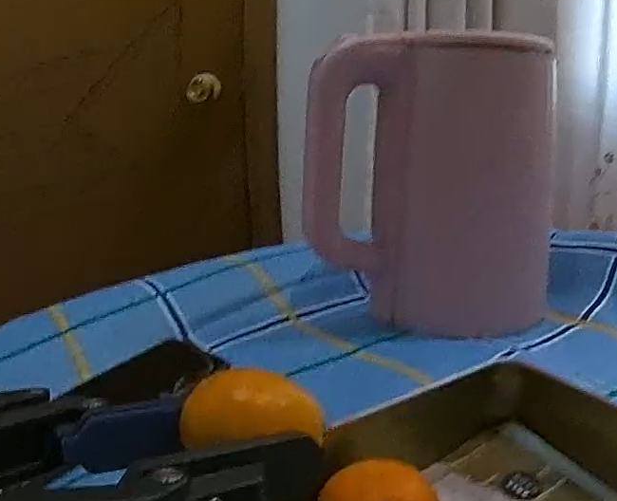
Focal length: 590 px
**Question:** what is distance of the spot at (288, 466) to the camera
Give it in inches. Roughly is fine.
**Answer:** 5

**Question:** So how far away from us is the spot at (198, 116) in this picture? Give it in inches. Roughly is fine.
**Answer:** 42

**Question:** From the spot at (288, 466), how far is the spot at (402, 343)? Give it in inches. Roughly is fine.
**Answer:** 10

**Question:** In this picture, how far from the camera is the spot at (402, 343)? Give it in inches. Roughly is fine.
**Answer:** 15

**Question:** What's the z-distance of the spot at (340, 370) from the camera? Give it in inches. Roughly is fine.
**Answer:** 14

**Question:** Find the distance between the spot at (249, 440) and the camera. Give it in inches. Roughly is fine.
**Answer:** 5

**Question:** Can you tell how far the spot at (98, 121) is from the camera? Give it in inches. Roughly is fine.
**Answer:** 40

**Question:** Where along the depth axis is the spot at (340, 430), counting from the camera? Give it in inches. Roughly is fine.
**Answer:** 8

